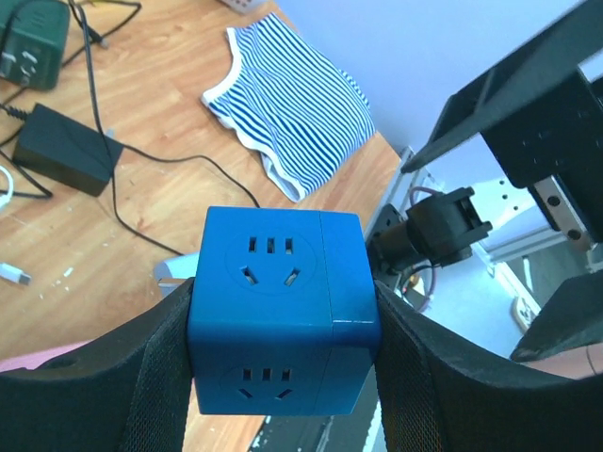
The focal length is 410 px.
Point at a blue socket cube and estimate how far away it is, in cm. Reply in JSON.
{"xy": [280, 282], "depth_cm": 12.8}
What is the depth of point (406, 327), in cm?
9.5
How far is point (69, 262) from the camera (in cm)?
31.8
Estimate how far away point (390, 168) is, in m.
0.732
